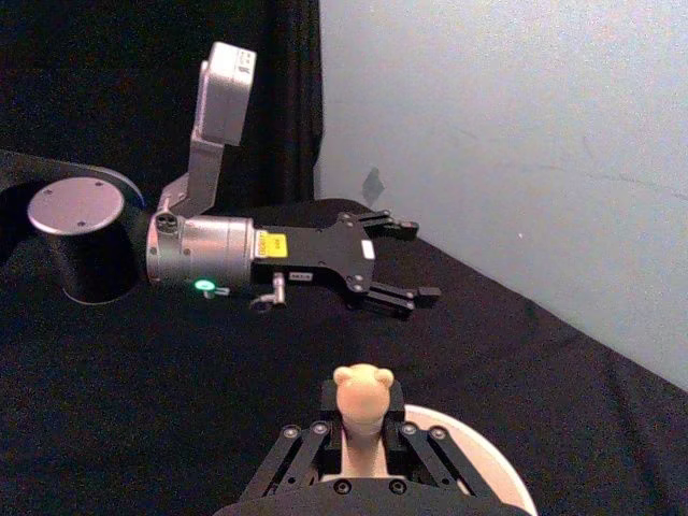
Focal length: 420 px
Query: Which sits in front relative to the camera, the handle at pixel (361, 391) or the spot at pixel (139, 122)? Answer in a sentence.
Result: In the depth comparison of the handle at pixel (361, 391) and the spot at pixel (139, 122), the closer one is the handle at pixel (361, 391).
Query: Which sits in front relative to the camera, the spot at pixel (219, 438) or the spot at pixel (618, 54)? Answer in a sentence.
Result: In the depth comparison of the spot at pixel (219, 438) and the spot at pixel (618, 54), the closer one is the spot at pixel (219, 438).
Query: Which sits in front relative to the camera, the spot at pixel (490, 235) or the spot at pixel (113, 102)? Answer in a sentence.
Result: In the depth comparison of the spot at pixel (490, 235) and the spot at pixel (113, 102), the closer one is the spot at pixel (490, 235).
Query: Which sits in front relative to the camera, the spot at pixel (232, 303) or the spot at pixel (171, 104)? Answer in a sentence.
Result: In the depth comparison of the spot at pixel (232, 303) and the spot at pixel (171, 104), the closer one is the spot at pixel (232, 303).
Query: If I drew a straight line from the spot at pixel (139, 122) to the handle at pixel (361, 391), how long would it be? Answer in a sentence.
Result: The direct distance between the spot at pixel (139, 122) and the handle at pixel (361, 391) works out to 828 mm.
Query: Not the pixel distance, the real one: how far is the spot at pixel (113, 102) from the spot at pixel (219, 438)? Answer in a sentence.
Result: A straight line from the spot at pixel (113, 102) to the spot at pixel (219, 438) would be 694 mm long.
